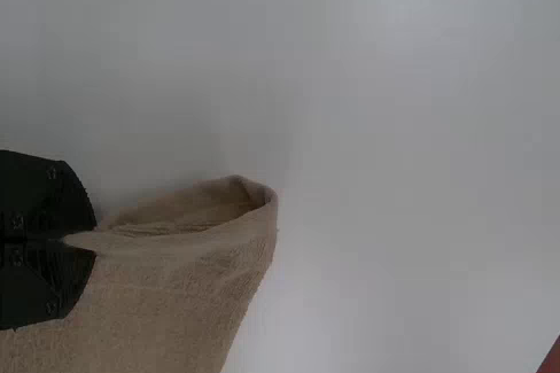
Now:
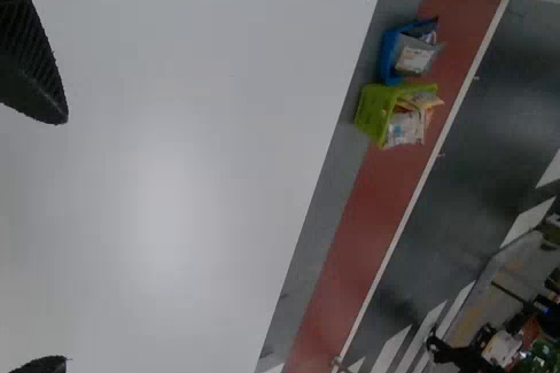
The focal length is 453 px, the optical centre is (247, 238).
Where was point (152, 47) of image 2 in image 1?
[387, 307]
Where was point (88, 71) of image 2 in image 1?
[326, 331]
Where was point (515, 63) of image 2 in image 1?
out of view
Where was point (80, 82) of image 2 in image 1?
[317, 340]
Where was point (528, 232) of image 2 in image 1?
out of view
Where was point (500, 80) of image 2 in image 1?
out of view
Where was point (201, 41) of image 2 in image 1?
[433, 298]
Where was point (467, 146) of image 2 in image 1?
out of view
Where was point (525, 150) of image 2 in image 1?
out of view
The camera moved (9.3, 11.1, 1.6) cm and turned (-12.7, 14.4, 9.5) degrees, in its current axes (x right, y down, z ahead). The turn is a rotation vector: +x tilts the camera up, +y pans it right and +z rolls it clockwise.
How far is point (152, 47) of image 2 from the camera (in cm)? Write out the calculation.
Same point in image 1: (387, 307)
Lens distortion: small
Without the rotation = (387, 307) rotated by (12.7, -14.4, -9.5) degrees = (269, 191)
Parallax in y = 191 - 47 = 144 px
Pixels from centre = 191 - 238 = -47 px
Depth = (focal length * move down - pixels from centre * move ahead) / parallax = (453 * 11.1 - (-47) * 1.6) / 144 = (5028.3 - (-75.2)) / 144 = 5103.5 / 144 = 35.4 cm
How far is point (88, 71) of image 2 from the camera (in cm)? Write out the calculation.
Same point in image 1: (326, 331)
Lens distortion: small
Without the rotation = (326, 331) rotated by (12.7, -14.4, -9.5) degrees = (217, 224)
Parallax in y = 224 - 71 = 153 px
Pixels from centre = 224 - 238 = -14 px
Depth = (focal length * move down - pixels from centre * move ahead) / parallax = (453 * 11.1 - (-14) * 1.6) / 153 = (5028.3 - (-22.4)) / 153 = 5050.7 / 153 = 33.0 cm
